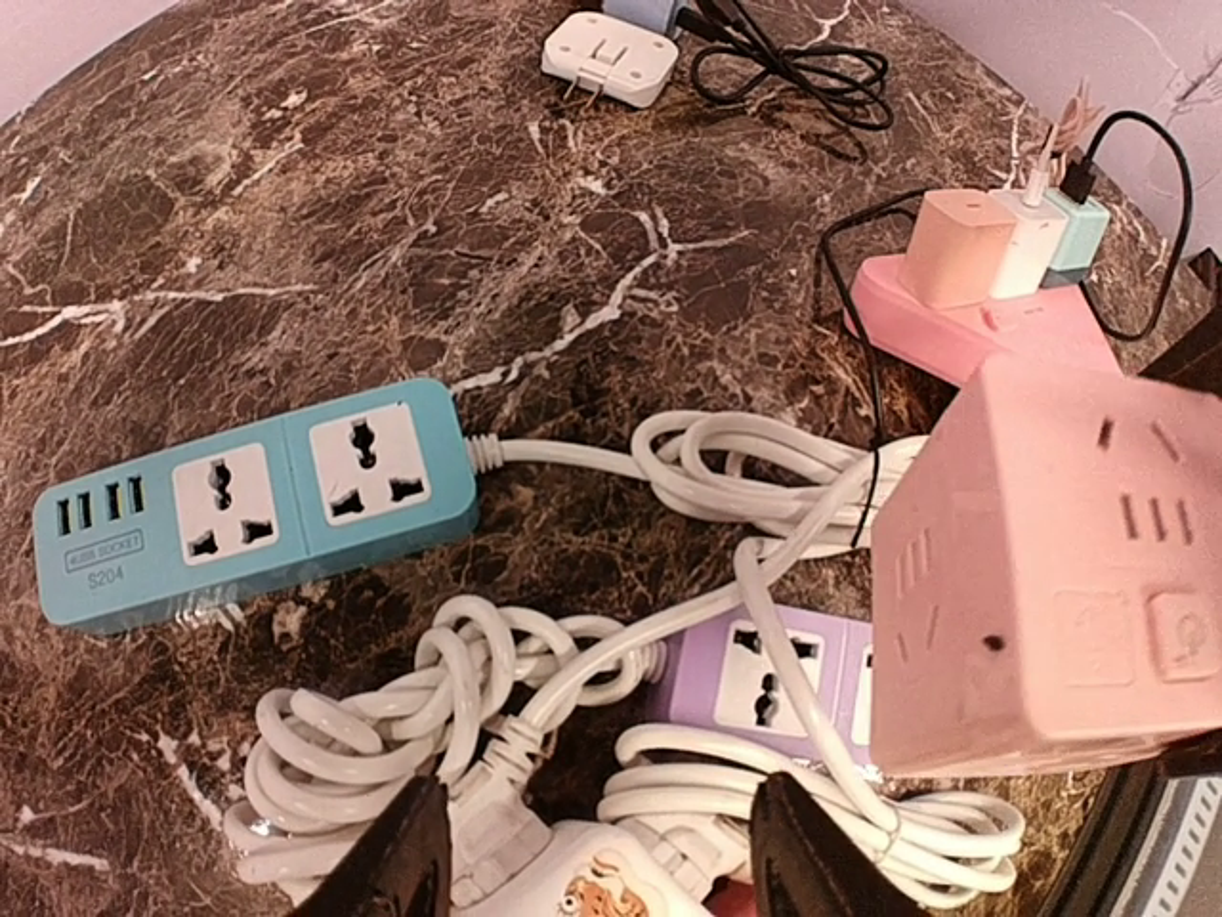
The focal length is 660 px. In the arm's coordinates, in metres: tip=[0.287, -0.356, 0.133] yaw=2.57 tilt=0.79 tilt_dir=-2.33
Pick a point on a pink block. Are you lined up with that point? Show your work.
Pink block: pixel (1051, 325)
Where the gripper would land if it went straight down: (543, 750)
Gap right in the picture ≈ 0.215 m
Gap up in the picture ≈ 0.154 m
Picture right, in the arm's axes = (cos(yaw), sin(yaw)) = (cos(2.57), sin(2.57)) = (-0.841, 0.541)
Picture up, in the arm's axes = (-sin(yaw), cos(yaw)) = (-0.541, -0.841)
Move = gap right * picture right + gap up * picture up = 0.215 * (-0.841, 0.541) + 0.154 * (-0.541, -0.841) = (-0.264, -0.013) m
Target = tip + move = (0.287, -0.356) + (-0.264, -0.013) = (0.023, -0.369) m
Distance to move = sqrt((-0.264)^2 + (-0.013)^2) = 0.264 m
Lined up (within 0.02 m)? 0.264 >= 0.02, so no
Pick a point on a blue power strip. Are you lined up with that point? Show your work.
Blue power strip: pixel (329, 488)
Where the gripper would land if it went straight down: (543, 750)
Gap right in the picture ≈ -0.069 m
Gap up in the picture ≈ 0.078 m
Picture right, in the arm's axes = (cos(yaw), sin(yaw)) = (cos(2.57), sin(2.57)) = (-0.841, 0.541)
Picture up, in the arm's axes = (-sin(yaw), cos(yaw)) = (-0.541, -0.841)
Move = gap right * picture right + gap up * picture up = -0.069 * (-0.841, 0.541) + 0.078 * (-0.541, -0.841) = (0.016, -0.103) m
Target = tip + move = (0.287, -0.356) + (0.016, -0.103) = (0.303, -0.459) m
Distance to move = sqrt(0.016^2 + (-0.103)^2) = 0.104 m
Lined up (within 0.02 m)? 0.104 >= 0.02, so no
